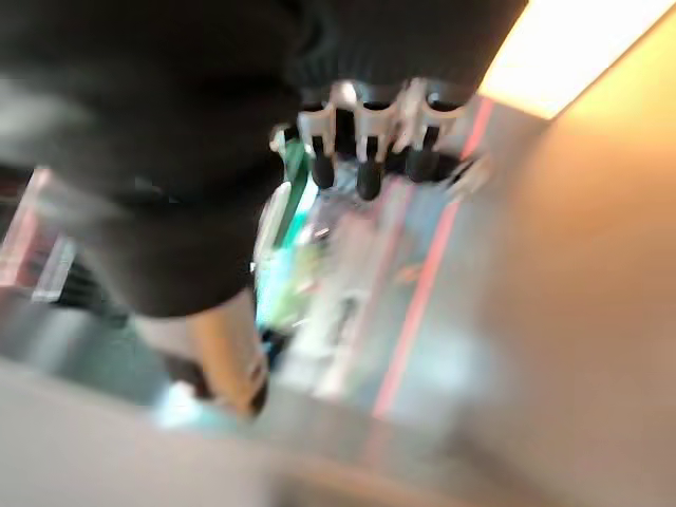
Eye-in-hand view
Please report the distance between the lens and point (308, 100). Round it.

Roughly 12 centimetres

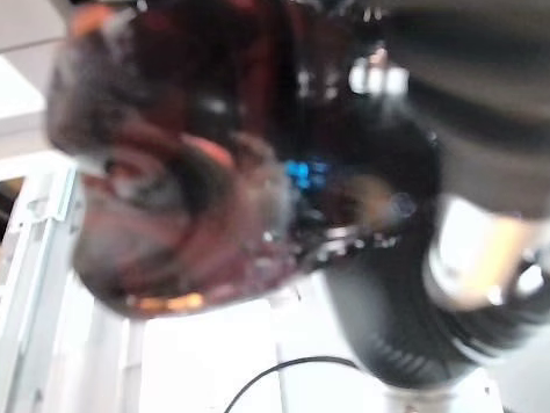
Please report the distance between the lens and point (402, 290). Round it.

Roughly 14 centimetres

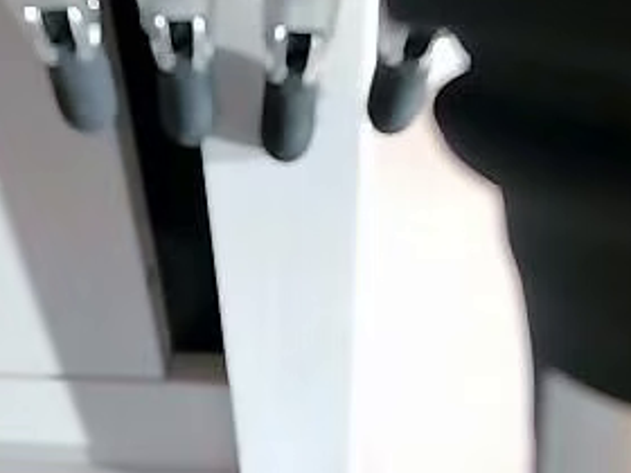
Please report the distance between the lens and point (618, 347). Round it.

Roughly 6 centimetres

